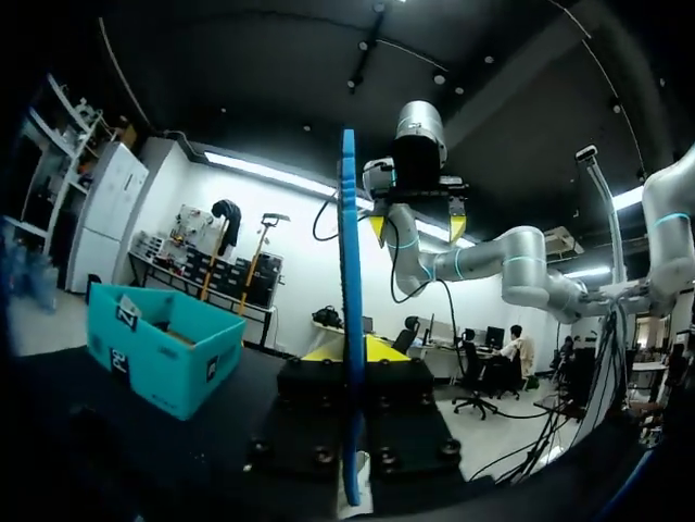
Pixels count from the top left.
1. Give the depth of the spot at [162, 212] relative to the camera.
It's about 107.5 inches away.
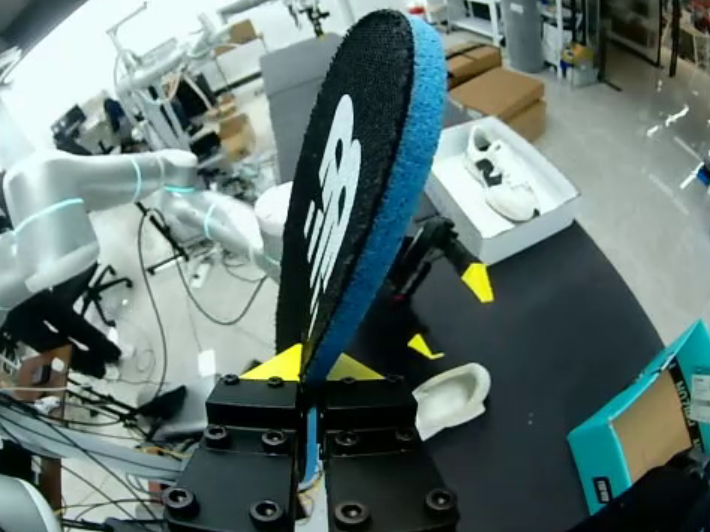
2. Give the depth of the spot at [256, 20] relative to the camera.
It's about 124.2 inches away.
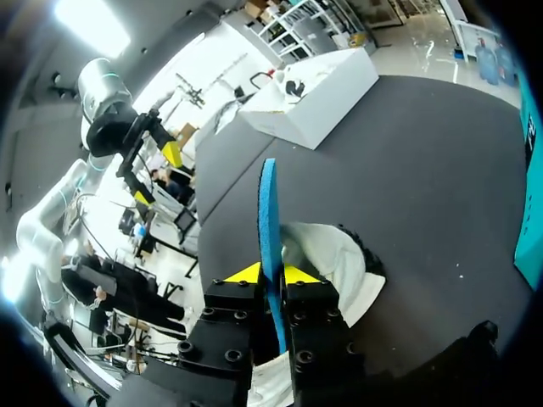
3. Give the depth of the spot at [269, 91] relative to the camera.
It's about 23.2 inches away.
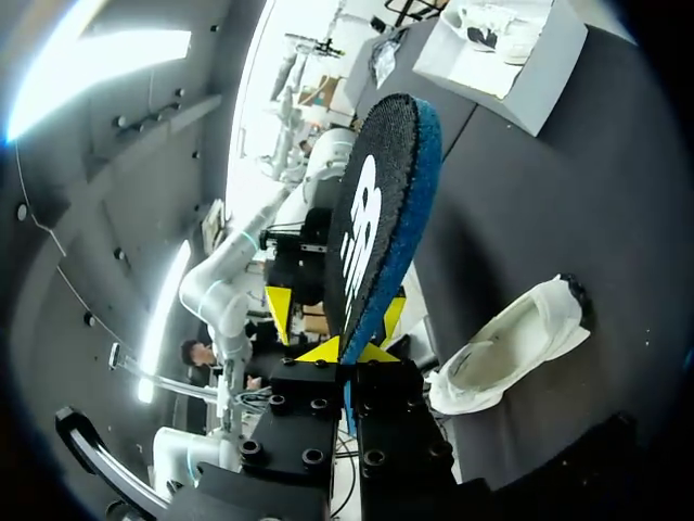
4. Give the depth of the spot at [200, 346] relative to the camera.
It's about 59.6 inches away.
